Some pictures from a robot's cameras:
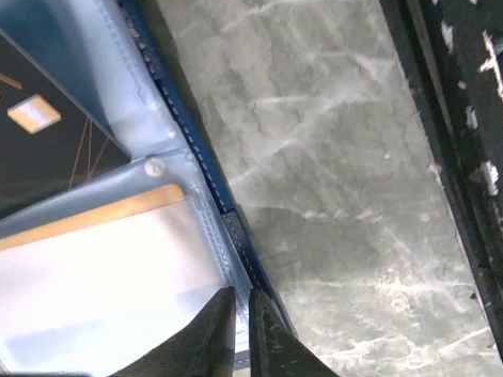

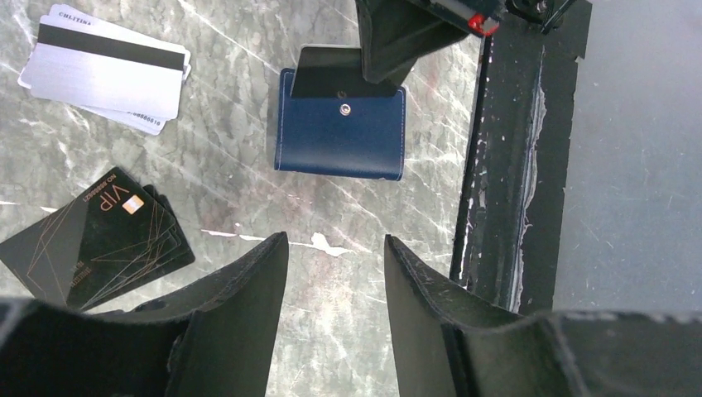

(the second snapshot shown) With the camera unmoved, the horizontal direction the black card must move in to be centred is right.
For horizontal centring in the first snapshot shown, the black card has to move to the right.
